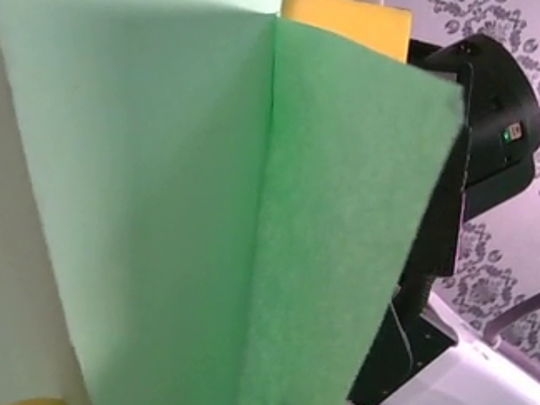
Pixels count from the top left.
the point at (297,5) camera range: 11.5 centimeters
the point at (490,65) vs the point at (322,362) closest: the point at (322,362)
depth to the point at (419,339): 33.5 centimeters
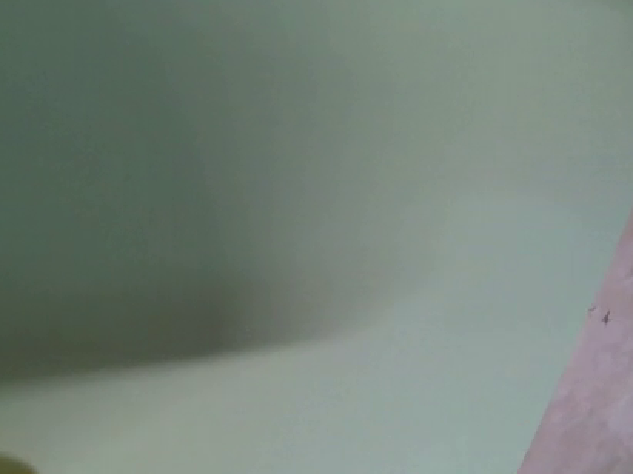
the point at (145,223) camera range: 8.3 centimeters
the point at (461,53) vs the point at (382,382) closest: the point at (461,53)
depth to the point at (185,307): 9.3 centimeters
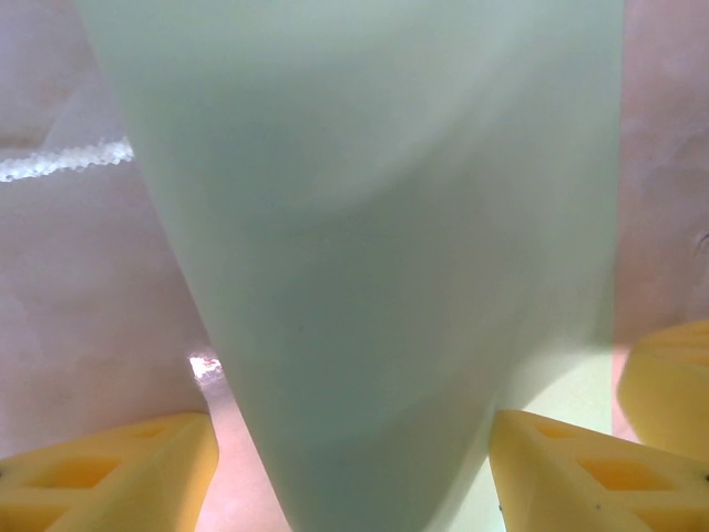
the point at (669,229) camera range: 9.8 centimeters
the point at (510,316) vs the point at (246,184) closest: the point at (246,184)
depth to the point at (183,204): 7.3 centimeters
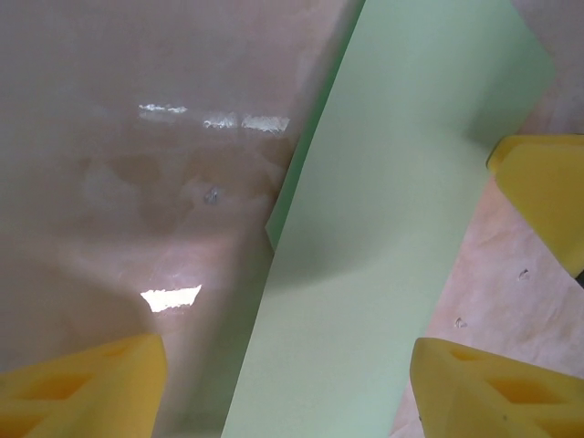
the point at (516,391) camera range: 7.1 centimeters
the point at (286,349) vs the point at (545,114) closest: the point at (286,349)
depth to the point at (576,224): 8.6 centimeters
